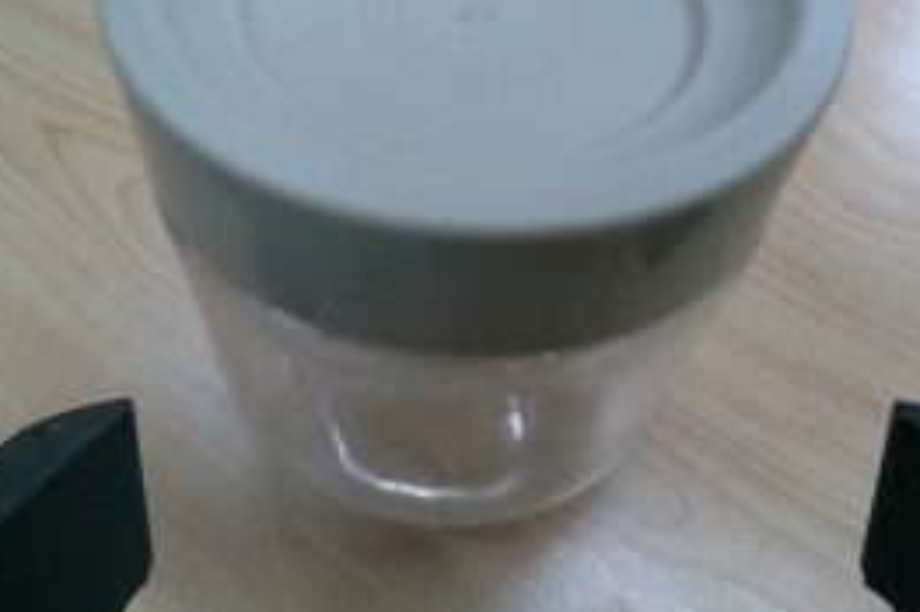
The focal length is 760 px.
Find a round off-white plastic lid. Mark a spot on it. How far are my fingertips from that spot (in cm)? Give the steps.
Where the fingertips would meet: pixel (496, 428), depth: about 11.2 cm
Round off-white plastic lid: pixel (484, 99), depth: about 7.8 cm
Forward = object depth - fingertip depth = 7.8 - 11.2 = -3.4 cm
Right of the fingertips: about -0.4 cm
Down from the fingertips: about -3.6 cm
Total distance = sqrt(forward^2 + right^2 + down^2) = sqrt((-3.4)^2 + (-0.4)^2 + (-3.6)^2) = 5.0 cm
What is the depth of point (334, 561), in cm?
13.6
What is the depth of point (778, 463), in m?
0.148
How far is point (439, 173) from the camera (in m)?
0.071
